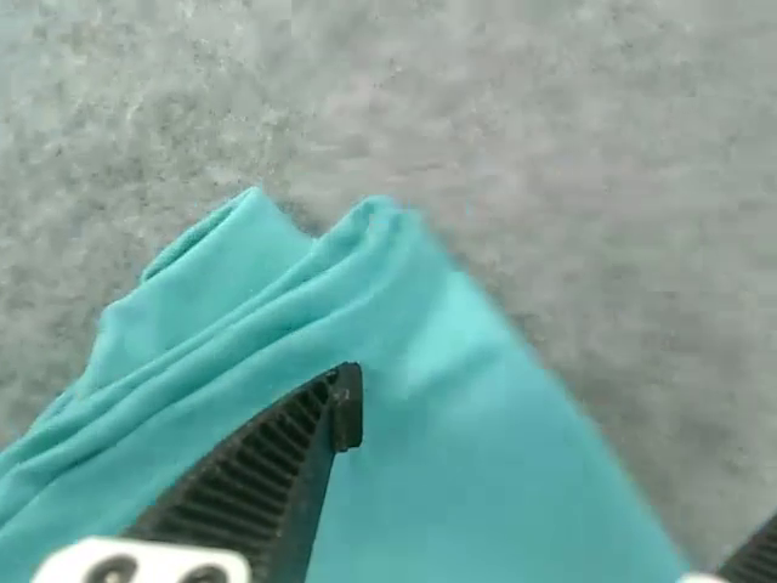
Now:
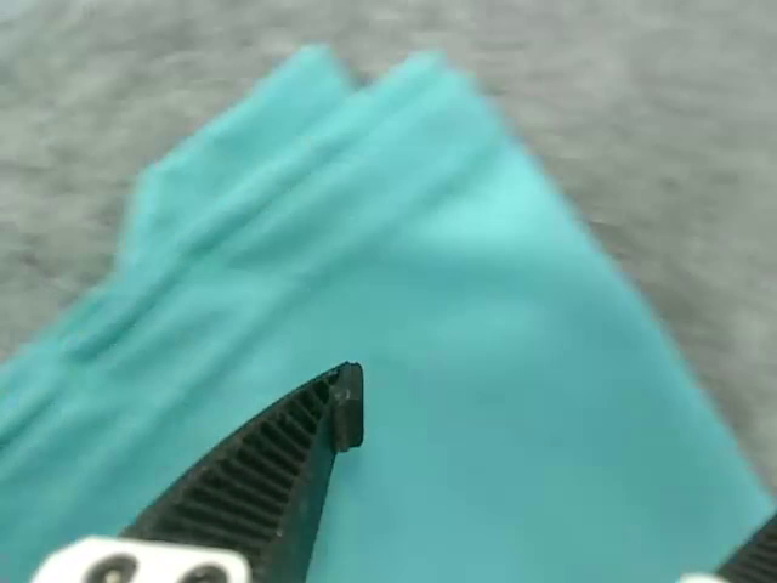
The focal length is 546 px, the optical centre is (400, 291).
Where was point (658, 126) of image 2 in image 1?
[557, 230]
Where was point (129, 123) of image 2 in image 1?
[86, 246]
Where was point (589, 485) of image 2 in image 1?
[523, 564]
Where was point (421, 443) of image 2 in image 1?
[360, 533]
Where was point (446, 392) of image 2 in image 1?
[381, 480]
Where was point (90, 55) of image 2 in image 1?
[52, 188]
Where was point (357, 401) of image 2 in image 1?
on the gripper
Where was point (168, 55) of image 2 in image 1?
[123, 186]
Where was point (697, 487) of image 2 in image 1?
[624, 560]
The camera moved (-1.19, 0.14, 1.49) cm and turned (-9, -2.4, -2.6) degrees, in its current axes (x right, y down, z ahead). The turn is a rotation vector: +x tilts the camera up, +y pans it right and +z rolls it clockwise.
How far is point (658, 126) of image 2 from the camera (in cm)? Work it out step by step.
In image 1: (557, 230)
Lens distortion: small
With the camera's turn undone = (557, 230) rotated by (9, 2.4, 2.6) degrees = (592, 148)
Parallax in x = 592 - 658 = -66 px
Pixels from centre = 592 - 400 = 192 px
Depth = (focal length · move right - pixels from centre · move ahead) / parallax = (546 · (-1.19) - 192 · 1.49) / (-66) = (-649.74 - 286.08) / (-66) = -935.82 / (-66) = 14.2 cm
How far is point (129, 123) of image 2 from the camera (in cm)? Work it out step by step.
In image 1: (86, 246)
Lens distortion: small
With the camera's turn undone = (86, 246) rotated by (9, 2.4, 2.6) degrees = (112, 146)
Parallax in y = 146 - 123 = 23 px
Pixels from centre = 146 - 291 = -145 px
Depth = (focal length · move down - pixels from centre · move ahead) / parallax = (546 · 0.14 - (-145) · 1.49) / 23 = (76.44 - (-216.05)) / 23 = 292.49 / 23 = 12.7 cm
